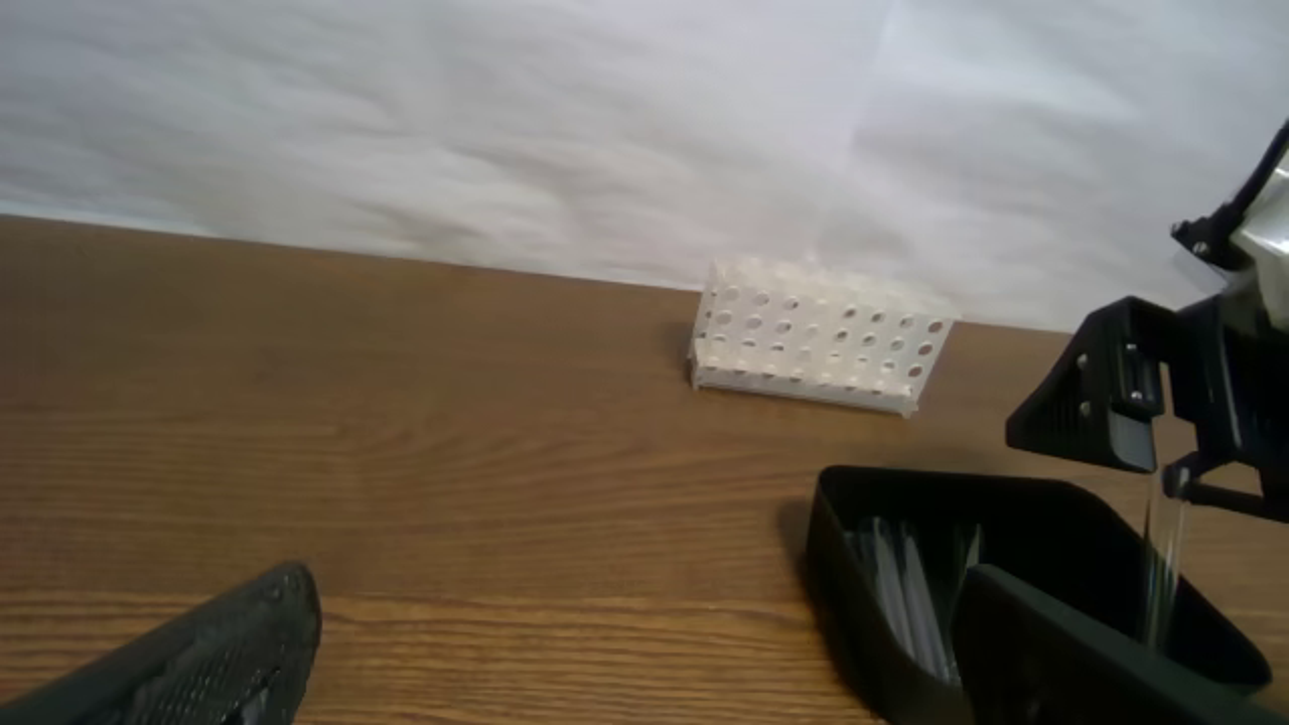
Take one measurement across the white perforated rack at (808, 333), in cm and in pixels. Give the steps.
Actual span ~ 9.9 cm
Edge pixels: (815, 399), (832, 271)
Span in pixels = sqrt((832 - 815)**2 + (399 - 271)**2) = 129 px
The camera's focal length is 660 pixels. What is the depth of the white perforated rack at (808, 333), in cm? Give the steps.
Distance = focal length * actual span / span in pixels = 660 * 9.9 / 129 = 50.7 cm
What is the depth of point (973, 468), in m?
0.469
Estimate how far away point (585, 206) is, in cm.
61.0
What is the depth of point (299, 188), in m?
0.575
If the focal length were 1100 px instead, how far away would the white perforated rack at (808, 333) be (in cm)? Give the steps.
Distance = focal length * actual span / span in pixels = 1100 * 9.9 / 129 = 84.4 cm
